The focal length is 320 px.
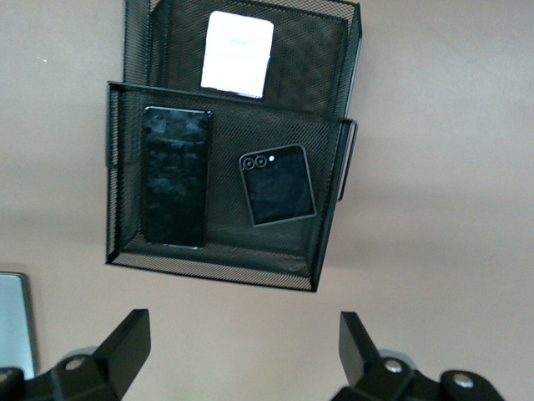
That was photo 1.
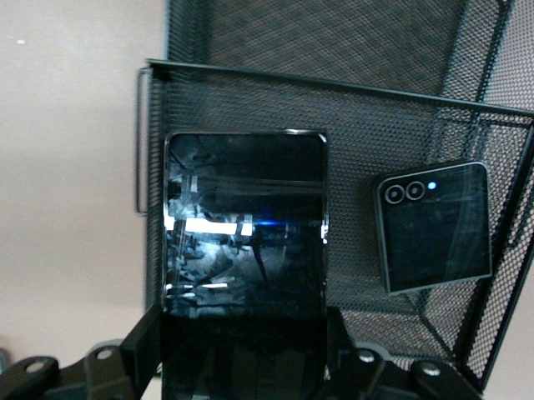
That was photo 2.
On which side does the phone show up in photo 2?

Right.

